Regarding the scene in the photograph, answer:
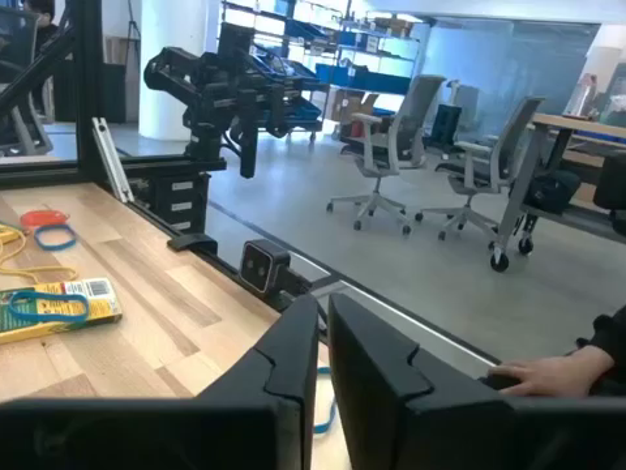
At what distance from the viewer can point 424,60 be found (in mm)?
4624

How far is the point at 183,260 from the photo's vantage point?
49.5cm

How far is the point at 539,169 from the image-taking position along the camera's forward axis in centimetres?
254.2

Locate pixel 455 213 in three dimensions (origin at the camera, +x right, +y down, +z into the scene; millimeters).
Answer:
(1066, -162, 3244)

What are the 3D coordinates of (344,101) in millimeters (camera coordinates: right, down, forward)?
(359, -1544, 4922)

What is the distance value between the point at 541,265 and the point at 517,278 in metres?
0.428

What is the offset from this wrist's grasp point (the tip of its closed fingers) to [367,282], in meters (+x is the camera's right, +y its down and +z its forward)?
(0.281, 0.234, 2.166)

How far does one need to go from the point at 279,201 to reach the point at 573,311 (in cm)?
202.6

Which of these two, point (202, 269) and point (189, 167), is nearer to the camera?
point (202, 269)

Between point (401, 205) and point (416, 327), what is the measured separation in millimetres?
1570

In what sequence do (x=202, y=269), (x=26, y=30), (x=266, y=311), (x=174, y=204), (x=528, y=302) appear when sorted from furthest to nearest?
(x=528, y=302) → (x=26, y=30) → (x=174, y=204) → (x=202, y=269) → (x=266, y=311)

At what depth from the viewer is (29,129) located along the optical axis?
1936mm

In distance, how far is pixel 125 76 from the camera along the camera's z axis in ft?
14.488

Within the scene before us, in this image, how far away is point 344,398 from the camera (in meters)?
0.087

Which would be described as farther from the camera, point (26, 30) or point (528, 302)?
point (528, 302)

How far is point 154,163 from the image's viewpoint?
775mm

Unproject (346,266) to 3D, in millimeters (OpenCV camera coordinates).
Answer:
(183, 181, 2408)

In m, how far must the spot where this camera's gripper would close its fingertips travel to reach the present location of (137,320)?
0.319

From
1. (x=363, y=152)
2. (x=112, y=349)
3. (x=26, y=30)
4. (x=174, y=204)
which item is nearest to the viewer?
(x=112, y=349)

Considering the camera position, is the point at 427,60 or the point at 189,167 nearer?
the point at 189,167

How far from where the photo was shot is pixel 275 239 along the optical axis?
262.4 centimetres

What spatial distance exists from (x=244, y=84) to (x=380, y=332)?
77.3cm

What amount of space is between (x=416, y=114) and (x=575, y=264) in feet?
5.130

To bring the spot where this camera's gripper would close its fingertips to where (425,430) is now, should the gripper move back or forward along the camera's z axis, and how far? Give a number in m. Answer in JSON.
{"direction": "back", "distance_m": 0.059}

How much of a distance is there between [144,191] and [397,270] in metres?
1.915

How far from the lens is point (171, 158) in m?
0.825

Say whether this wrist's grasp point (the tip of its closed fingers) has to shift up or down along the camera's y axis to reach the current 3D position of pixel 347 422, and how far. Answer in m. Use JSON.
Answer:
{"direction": "down", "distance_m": 0.018}
